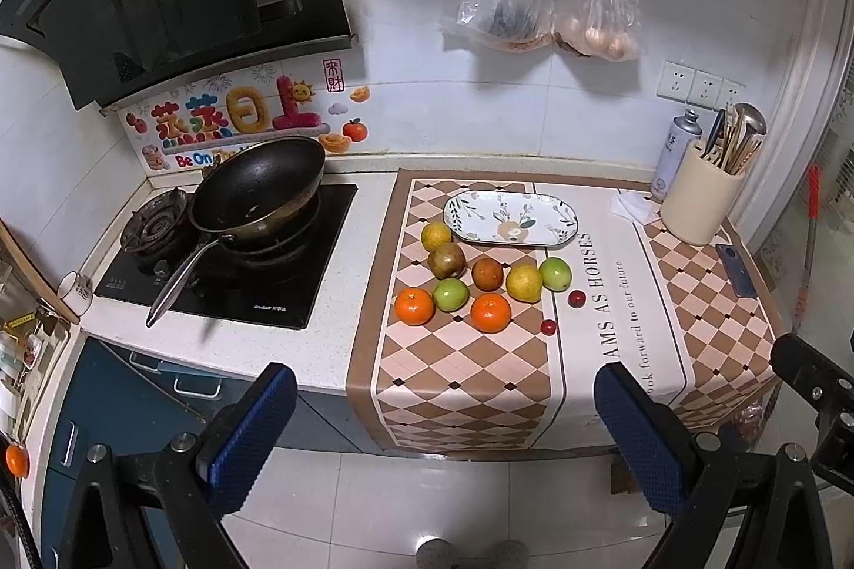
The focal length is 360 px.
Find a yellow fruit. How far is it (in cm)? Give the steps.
Location: (525, 283)
Endpoints: (505, 283), (542, 283)
Span in the image = 542 - 505 = 37 px
Actual span ≈ 6.2 cm
Distance from the camera = focal length × actual span / span in the image = 360 × 6.2 / 37 = 60.3 cm
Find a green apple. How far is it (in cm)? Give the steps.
Location: (554, 270)
Endpoints: (551, 257), (561, 291)
Span in the image = √((561 - 551)² + (291 - 257)²) = 35 px
Actual span ≈ 6.3 cm
Distance from the camera = focal length × actual span / span in the image = 360 × 6.3 / 35 = 64.8 cm
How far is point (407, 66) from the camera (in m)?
0.690
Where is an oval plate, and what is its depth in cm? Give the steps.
Location: (495, 217)
Endpoints: (443, 213), (577, 223)
Span in the image = √((577 - 443)² + (223 - 213)²) = 134 px
Actual span ≈ 28.1 cm
Distance from the camera = focal length × actual span / span in the image = 360 × 28.1 / 134 = 75.5 cm
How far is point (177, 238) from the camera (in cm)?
72.6
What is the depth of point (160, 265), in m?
0.633
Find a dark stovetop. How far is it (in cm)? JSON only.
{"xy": [280, 296], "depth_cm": 62.6}
